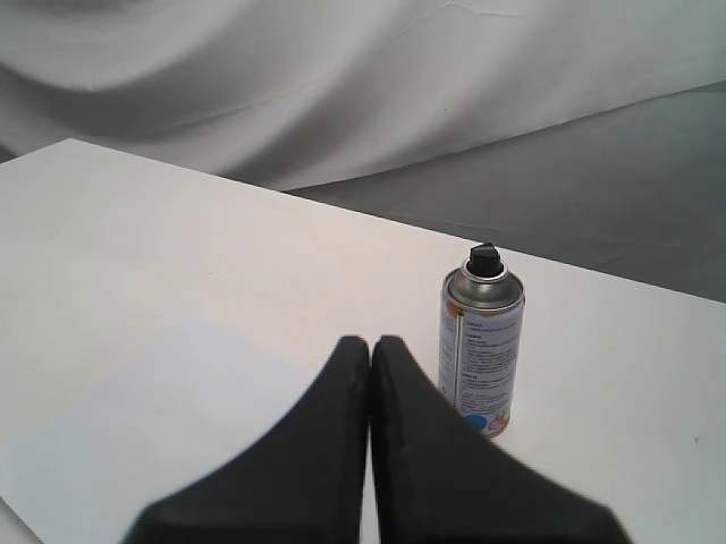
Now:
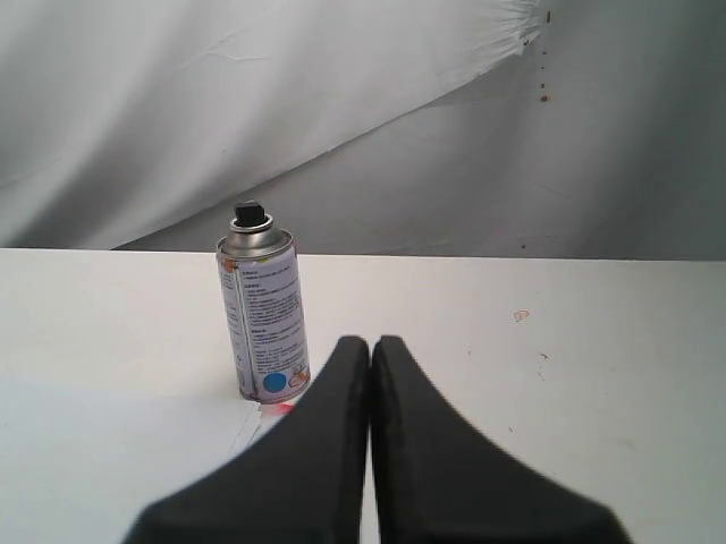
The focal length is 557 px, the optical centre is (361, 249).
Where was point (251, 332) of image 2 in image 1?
[462, 375]
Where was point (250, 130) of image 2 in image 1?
[477, 91]
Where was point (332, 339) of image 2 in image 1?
[536, 375]
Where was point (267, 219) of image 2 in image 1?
[500, 270]
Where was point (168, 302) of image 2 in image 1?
[375, 281]
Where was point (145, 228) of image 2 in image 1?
[355, 171]
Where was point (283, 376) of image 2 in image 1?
[484, 419]
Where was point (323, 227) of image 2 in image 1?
[533, 202]
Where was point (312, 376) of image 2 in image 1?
[510, 421]
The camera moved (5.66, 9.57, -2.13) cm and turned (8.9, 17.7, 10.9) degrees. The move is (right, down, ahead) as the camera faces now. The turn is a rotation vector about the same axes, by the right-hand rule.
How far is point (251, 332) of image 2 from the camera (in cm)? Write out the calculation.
Same point in image 1: (462, 375)
Lens distortion: small
With the camera's turn undone = (462, 375) rotated by (-8.9, -17.7, -10.9) degrees = (321, 462)
Disparity in y = 462 - 332 = 130 px
Pixels from centre = 462 - 249 = 213 px
Depth = (focal length · move down - pixels from centre · move ahead) / disparity = (557 · 9.57 - 213 · (-2.13)) / 130 = (5330.49 - (-453.69)) / 130 = 5784.18 / 130 = 44.5 cm
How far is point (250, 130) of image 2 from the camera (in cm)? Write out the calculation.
Same point in image 1: (477, 91)
Lens distortion: small
With the camera's turn undone = (477, 91) rotated by (-8.9, -17.7, -10.9) degrees = (280, 180)
Disparity in y = 180 - 130 = 50 px
Pixels from centre = 180 - 249 = -69 px
Depth = (focal length · move down - pixels from centre · move ahead) / disparity = (557 · 9.57 - (-69) · (-2.13)) / 50 = (5330.49 - 146.97) / 50 = 5183.52 / 50 = 103.7 cm
